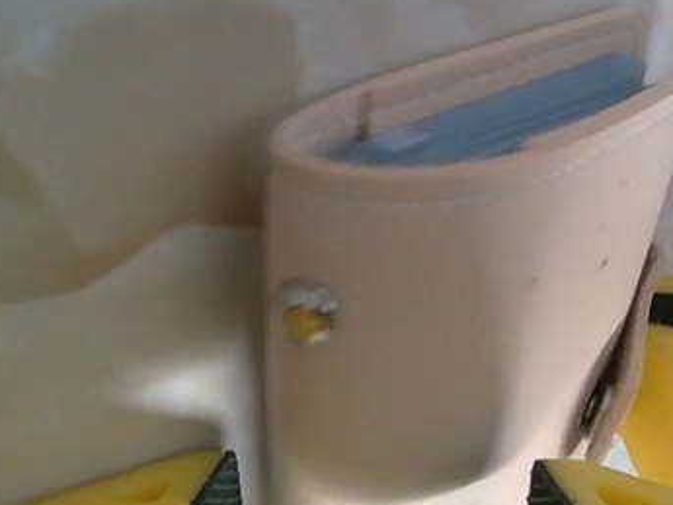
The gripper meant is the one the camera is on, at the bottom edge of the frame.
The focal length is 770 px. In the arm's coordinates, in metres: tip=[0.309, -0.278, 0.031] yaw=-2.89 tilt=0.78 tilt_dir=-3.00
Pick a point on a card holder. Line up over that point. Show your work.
Card holder: pixel (449, 287)
Going straight down, the gripper lands at: (385, 493)
Offset right in the image ≈ 0.005 m
Offset up in the image ≈ 0.031 m
Image right, in the arm's axes = (cos(yaw), sin(yaw)) = (cos(-2.89), sin(-2.89)) = (-0.969, -0.249)
Image up, in the arm's axes = (-sin(yaw), cos(yaw)) = (0.249, -0.969)
Move = offset right * image right + offset up * image up = 0.005 * (-0.969, -0.249) + 0.031 * (0.249, -0.969) = (0.003, -0.031) m
Target = tip + move = (0.309, -0.278) + (0.003, -0.031) = (0.312, -0.309) m
Distance to move = sqrt(0.003^2 + (-0.031)^2) = 0.031 m
Lined up already (within 0.02 m)? 0.031 >= 0.02, so no
